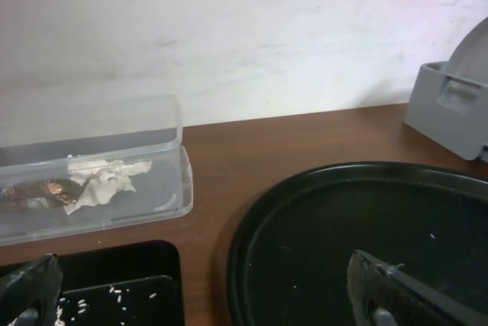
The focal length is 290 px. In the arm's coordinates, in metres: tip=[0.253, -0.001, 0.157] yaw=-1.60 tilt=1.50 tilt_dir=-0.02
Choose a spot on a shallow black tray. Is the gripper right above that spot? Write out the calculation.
Shallow black tray: pixel (408, 212)
Where the gripper would land: below the picture
Error right in the picture: about 0.222 m
Error up in the picture: about 0.206 m
Picture right, in the arm's axes = (cos(yaw), sin(yaw)) = (cos(-1.60), sin(-1.60)) = (-0.029, -1.000)
Picture up, in the arm's axes = (-sin(yaw), cos(yaw)) = (1.000, -0.029)
Move = error right * picture right + error up * picture up = 0.222 * (-0.029, -1.000) + 0.206 * (1.000, -0.029) = (0.200, -0.228) m
New position = tip + move = (0.253, -0.001) + (0.200, -0.228) = (0.453, -0.229) m
Distance to move = sqrt(0.200^2 + (-0.228)^2) = 0.303 m
Lined up (within 0.02 m)? 0.303 >= 0.02, so no
